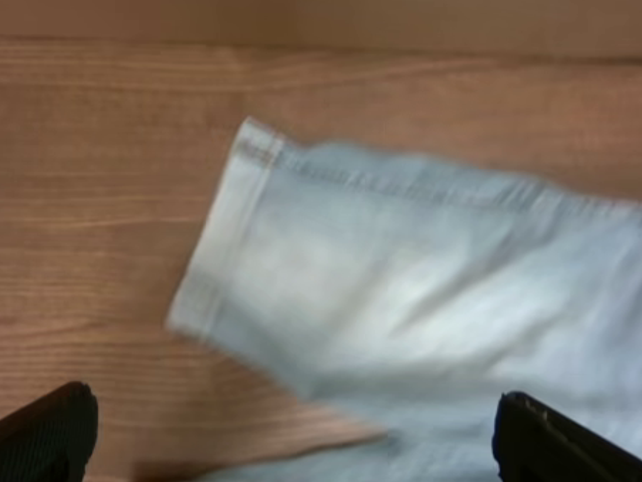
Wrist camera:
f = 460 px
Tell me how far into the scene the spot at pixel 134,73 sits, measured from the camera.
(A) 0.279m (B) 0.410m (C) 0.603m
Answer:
B
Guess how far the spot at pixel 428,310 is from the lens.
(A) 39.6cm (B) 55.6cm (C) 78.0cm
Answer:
A
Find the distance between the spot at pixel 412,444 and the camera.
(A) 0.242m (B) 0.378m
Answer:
B
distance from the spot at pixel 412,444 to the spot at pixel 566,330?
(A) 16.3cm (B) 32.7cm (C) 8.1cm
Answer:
A
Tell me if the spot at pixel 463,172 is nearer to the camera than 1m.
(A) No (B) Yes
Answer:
B
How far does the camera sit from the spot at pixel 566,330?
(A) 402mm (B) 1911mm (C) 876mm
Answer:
A
